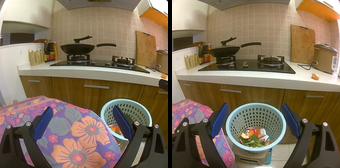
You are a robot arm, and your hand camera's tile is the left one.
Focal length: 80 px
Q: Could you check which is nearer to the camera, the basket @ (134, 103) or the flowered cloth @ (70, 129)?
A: The flowered cloth
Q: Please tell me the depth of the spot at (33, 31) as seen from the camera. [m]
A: 0.804 m
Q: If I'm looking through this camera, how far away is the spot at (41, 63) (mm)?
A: 743 mm
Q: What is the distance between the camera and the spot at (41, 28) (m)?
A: 0.783 m
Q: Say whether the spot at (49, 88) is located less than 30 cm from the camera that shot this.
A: No
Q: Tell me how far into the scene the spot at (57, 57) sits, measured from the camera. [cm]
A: 102.9 cm
